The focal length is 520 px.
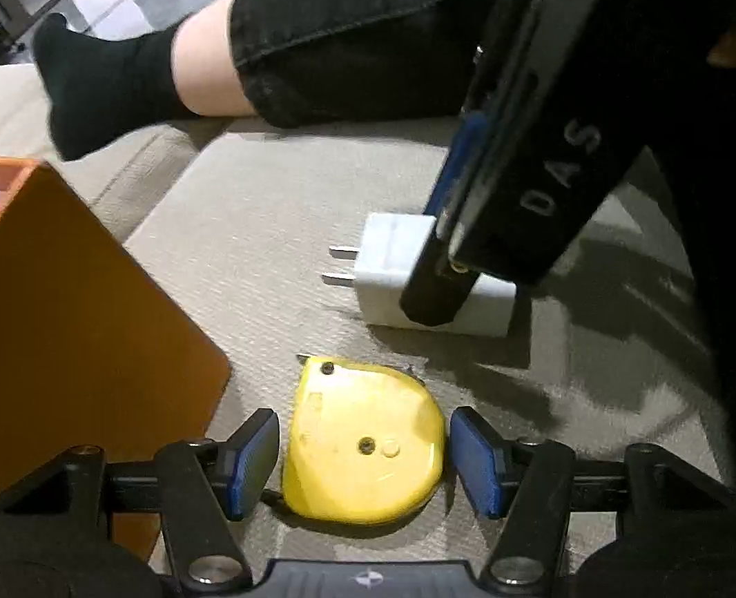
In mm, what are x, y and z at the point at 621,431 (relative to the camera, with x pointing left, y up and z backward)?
(-82, -43, -149)

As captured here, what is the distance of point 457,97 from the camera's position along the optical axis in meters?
0.23

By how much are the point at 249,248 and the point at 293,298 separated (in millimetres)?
38

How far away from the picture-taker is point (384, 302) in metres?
0.17

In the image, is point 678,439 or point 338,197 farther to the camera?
point 338,197

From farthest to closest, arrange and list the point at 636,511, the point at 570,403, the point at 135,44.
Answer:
the point at 135,44 → the point at 570,403 → the point at 636,511

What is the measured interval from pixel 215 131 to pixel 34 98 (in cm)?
23.4

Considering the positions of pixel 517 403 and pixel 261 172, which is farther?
pixel 261 172

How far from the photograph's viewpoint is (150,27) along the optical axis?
1.33 meters

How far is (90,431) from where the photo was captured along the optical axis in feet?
0.43

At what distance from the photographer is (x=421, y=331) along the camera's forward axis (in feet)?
0.61

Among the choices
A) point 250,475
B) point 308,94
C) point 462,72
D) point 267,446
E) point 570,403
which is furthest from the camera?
point 308,94

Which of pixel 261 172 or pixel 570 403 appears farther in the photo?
pixel 261 172

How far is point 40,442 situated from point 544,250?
0.427 ft

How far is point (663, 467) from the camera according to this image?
0.08 meters

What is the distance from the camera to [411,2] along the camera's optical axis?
7.73 inches

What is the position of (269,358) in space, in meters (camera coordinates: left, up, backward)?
(0.037, -0.022, -0.193)

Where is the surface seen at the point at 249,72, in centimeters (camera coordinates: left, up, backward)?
(6.1, 11.8, -24.6)

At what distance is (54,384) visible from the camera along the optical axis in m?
0.12

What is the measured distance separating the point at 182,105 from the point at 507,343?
10.02 inches

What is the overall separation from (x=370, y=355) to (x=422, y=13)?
14.6 cm

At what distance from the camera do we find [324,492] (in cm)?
14.2

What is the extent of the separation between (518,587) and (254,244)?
194 mm
